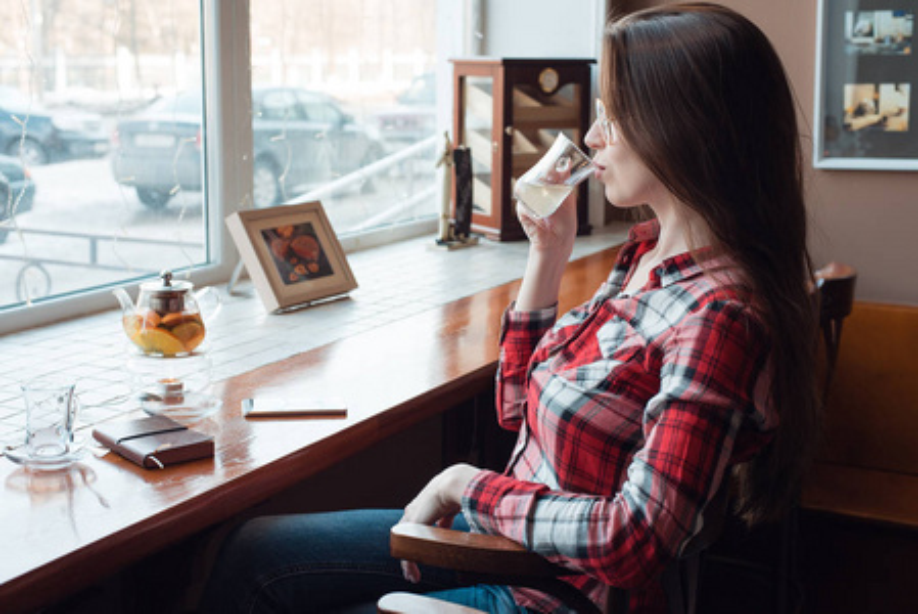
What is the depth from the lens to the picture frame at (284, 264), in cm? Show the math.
Edges: (264, 207), (307, 305)
True size across the view ≈ 21.7 cm
Size in the image = √((307 - 264)² + (305 - 207)²) = 107 px
Focal length ≈ 1110 px
Depth = focal length × true size / size in the image = 1110 × 21.7 / 107 = 225.1 cm
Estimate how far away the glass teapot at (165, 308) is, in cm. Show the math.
Edges: (163, 272), (191, 354)
True size across the view ≈ 12.9 cm
Size in the image = √((191 - 163)² + (354 - 272)²) = 87 px
Depth = focal length × true size / size in the image = 1110 × 12.9 / 87 = 164.6 cm
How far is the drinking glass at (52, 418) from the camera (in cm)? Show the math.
Edges: (49, 381), (49, 464)
True size across the view ≈ 10.3 cm
Size in the image = 464 - 381 = 83 px
Depth = focal length × true size / size in the image = 1110 × 10.3 / 83 = 137.7 cm
